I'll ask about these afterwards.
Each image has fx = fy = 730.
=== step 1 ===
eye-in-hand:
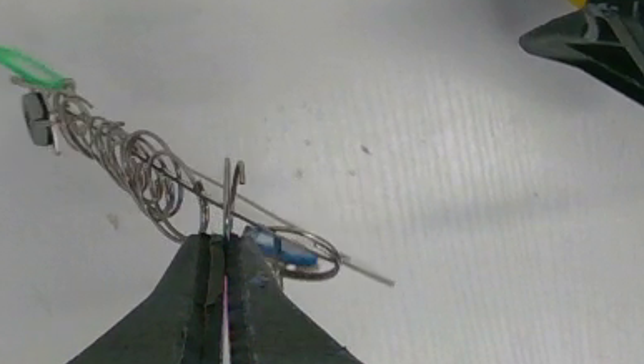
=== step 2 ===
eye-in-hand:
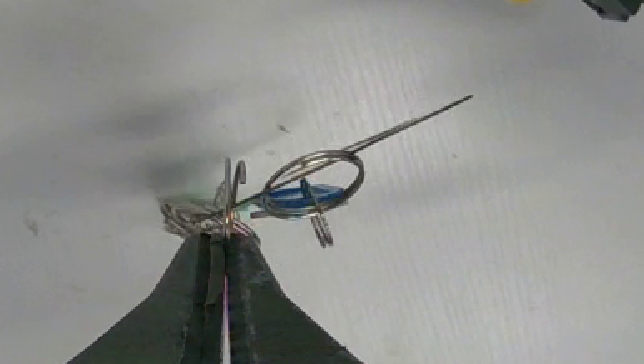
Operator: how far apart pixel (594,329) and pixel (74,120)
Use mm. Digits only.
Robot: 295
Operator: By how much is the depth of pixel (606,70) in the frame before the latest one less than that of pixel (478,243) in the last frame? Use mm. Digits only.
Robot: 63
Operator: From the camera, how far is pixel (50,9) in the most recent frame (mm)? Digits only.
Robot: 344
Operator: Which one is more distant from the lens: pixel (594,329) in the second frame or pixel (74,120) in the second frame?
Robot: pixel (594,329) in the second frame
